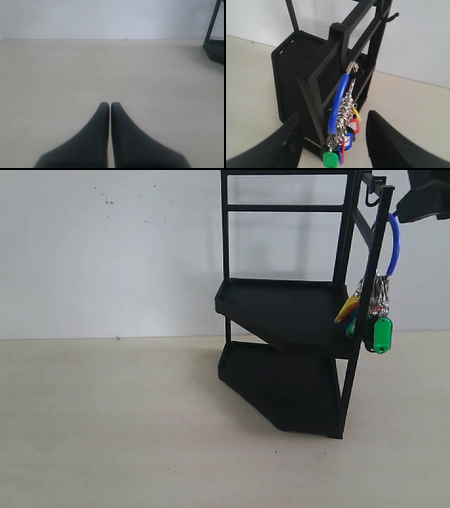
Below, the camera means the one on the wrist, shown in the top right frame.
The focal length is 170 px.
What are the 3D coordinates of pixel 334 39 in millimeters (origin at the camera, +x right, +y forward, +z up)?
(-3, 146, 32)

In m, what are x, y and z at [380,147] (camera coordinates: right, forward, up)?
(0.022, 0.090, -0.037)

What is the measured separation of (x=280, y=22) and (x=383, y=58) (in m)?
0.353

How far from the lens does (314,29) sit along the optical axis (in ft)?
1.768

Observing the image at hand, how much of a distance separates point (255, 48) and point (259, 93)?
0.215 m

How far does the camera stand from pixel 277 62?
1.340 feet

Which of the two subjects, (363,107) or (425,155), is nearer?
(425,155)

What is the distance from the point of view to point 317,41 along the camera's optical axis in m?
0.444

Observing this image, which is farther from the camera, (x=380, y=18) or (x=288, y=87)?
(x=288, y=87)

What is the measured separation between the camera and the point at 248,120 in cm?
51.0

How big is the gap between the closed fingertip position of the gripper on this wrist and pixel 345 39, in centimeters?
7.2

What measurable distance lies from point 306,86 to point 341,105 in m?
0.112

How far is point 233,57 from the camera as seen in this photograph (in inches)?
26.14

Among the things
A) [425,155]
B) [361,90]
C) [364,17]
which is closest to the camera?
[425,155]

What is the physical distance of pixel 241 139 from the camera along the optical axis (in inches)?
18.81

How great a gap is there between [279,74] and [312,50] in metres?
0.099

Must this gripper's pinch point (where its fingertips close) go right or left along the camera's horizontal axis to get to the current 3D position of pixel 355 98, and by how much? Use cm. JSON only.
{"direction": "right", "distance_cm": 3.6}

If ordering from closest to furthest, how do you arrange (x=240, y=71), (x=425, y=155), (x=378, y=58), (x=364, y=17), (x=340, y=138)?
(x=425, y=155), (x=340, y=138), (x=364, y=17), (x=378, y=58), (x=240, y=71)

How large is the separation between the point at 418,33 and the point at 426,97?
21.4 cm

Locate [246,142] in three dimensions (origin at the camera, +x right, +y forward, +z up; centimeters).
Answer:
(-24.7, 47.2, -17.9)

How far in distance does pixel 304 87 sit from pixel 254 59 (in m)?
0.602

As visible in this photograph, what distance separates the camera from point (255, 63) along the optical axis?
641 millimetres

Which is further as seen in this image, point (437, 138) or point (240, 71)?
point (240, 71)

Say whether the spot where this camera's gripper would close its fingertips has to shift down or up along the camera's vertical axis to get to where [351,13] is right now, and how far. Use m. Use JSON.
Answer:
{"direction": "up", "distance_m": 0.092}

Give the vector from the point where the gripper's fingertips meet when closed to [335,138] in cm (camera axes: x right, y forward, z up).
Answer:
(-0.3, 10.6, -4.9)

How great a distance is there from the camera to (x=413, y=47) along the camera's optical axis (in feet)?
1.529

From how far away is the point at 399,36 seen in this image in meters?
0.454
